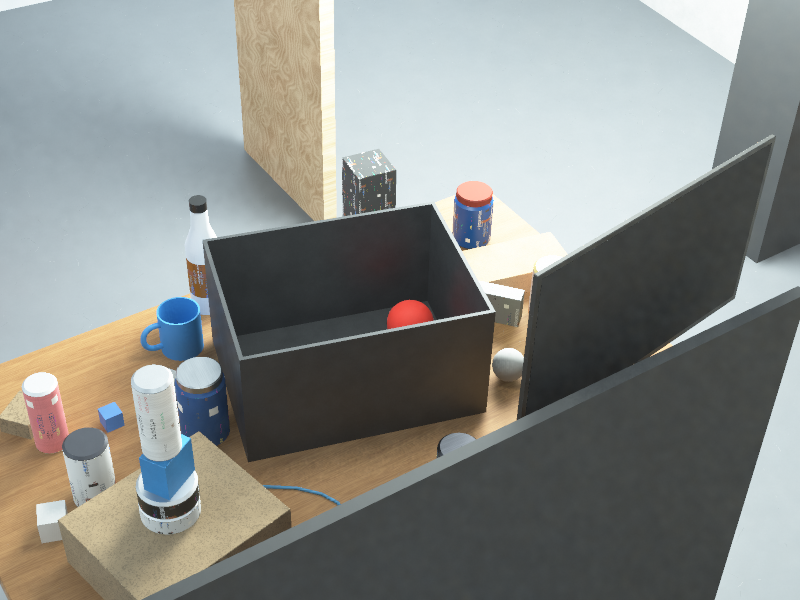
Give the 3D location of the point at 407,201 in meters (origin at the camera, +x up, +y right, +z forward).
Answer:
(0.291, 0.022, 3.691)

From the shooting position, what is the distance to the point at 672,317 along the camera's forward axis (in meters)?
2.016

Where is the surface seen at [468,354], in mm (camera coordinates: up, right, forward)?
(-86, 108, 1965)

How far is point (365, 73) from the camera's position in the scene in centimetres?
425.0

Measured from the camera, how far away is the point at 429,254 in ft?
7.233

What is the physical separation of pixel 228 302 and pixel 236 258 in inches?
3.70

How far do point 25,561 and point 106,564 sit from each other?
0.188m

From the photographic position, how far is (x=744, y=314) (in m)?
1.848

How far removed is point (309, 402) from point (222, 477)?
189 millimetres

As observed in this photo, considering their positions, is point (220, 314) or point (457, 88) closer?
point (220, 314)

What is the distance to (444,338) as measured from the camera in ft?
6.319

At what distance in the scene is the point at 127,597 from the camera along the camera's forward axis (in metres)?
1.679

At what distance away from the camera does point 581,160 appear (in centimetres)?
387.5

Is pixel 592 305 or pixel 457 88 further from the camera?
pixel 457 88

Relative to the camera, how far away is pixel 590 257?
173.2cm

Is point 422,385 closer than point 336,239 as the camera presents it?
Yes

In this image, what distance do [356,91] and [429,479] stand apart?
107.43 inches

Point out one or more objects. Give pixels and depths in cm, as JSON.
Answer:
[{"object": "monitor", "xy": [641, 281], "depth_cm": 187.6}, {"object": "box", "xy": [505, 302], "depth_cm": 220.0}]
